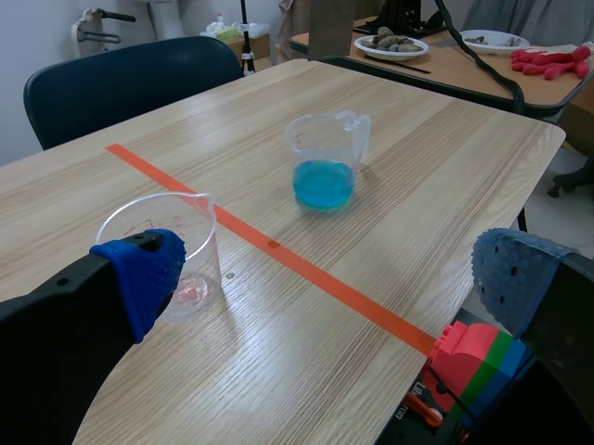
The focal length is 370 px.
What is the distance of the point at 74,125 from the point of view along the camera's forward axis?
626mm

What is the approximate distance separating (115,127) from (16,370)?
640 mm

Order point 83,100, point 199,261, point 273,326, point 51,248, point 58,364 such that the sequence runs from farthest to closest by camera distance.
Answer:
1. point 83,100
2. point 51,248
3. point 273,326
4. point 199,261
5. point 58,364

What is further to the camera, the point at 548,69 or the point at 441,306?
the point at 548,69

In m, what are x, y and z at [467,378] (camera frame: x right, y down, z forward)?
(0.125, 0.112, 0.271)

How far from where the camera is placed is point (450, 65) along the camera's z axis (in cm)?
82.3

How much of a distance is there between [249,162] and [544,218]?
154.1 centimetres

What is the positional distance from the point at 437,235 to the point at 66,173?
0.497 metres

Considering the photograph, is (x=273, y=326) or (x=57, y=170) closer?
(x=273, y=326)

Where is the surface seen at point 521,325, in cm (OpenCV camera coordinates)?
(5.4, 2.4, 8.9)

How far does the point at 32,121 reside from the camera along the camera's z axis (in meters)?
0.587

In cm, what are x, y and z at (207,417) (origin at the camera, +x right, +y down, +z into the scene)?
(-6.7, 13.7, 26.3)

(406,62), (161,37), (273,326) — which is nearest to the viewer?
(273,326)

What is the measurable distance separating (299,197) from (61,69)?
50.1 centimetres

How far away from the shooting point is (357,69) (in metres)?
0.852

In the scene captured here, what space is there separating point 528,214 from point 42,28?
8.375 ft

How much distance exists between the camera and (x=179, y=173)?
1.649 feet

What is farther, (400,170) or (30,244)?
(400,170)

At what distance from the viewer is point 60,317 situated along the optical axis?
0.070 m

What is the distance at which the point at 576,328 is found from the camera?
0.244ft

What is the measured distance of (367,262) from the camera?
0.377 m

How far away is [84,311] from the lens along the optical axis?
0.076 meters

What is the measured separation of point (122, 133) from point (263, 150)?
0.795 ft
